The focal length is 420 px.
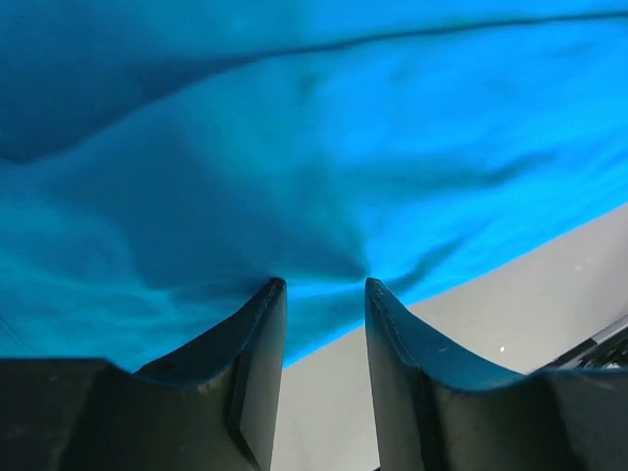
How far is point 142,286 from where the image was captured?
12.5 centimetres

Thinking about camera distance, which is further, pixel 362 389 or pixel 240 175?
pixel 362 389

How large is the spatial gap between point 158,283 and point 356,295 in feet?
0.271

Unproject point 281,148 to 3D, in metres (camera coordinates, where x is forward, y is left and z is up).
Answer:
(0.118, 0.009, 0.024)

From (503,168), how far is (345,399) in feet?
0.563

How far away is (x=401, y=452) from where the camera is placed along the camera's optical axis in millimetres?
72

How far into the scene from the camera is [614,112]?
172mm

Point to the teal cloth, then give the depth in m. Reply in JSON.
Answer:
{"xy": [327, 139], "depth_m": 0.123}

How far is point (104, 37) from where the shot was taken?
0.084 m

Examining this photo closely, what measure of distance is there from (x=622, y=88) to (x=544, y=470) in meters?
0.187

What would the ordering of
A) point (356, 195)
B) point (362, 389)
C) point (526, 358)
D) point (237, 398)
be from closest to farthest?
point (237, 398) → point (356, 195) → point (362, 389) → point (526, 358)

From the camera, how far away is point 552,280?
0.303m

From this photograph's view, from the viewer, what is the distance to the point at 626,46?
0.494 feet

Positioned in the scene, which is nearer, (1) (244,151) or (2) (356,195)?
(1) (244,151)

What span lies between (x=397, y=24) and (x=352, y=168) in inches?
1.70

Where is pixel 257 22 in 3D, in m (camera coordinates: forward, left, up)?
(0.095, 0.013, 0.048)

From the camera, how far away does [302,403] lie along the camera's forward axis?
235mm

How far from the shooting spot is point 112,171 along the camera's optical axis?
10.1 centimetres
